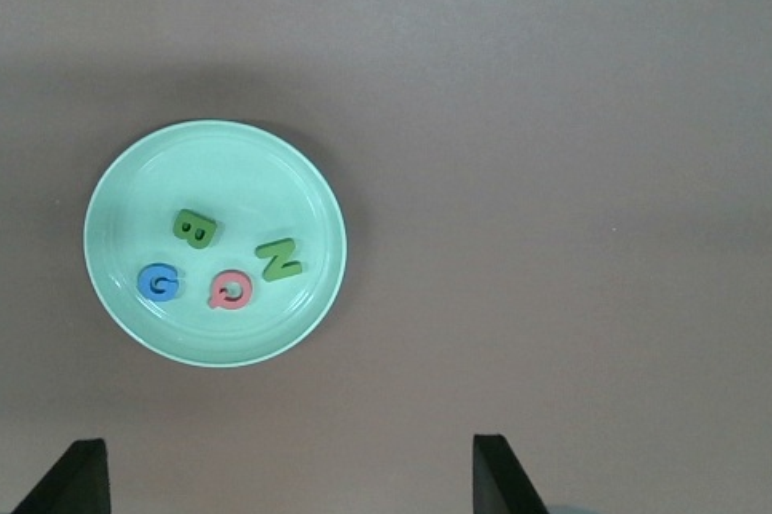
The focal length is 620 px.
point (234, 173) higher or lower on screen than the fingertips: higher
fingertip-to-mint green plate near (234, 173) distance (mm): 331
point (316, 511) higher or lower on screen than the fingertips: lower
